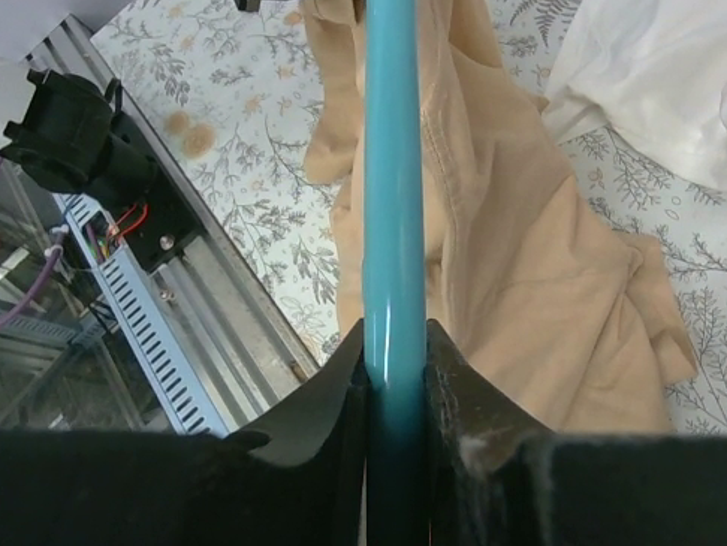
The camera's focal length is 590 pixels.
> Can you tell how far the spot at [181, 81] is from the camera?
The depth is 64.0 cm.
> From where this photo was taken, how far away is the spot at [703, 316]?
Approximately 38.3 cm.
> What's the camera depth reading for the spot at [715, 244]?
Approximately 39.4 cm.
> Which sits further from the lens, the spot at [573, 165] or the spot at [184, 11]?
It's the spot at [184, 11].
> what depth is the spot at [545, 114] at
Its depth is about 44.7 cm.
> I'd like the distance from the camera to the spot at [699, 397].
37.0 cm or so.
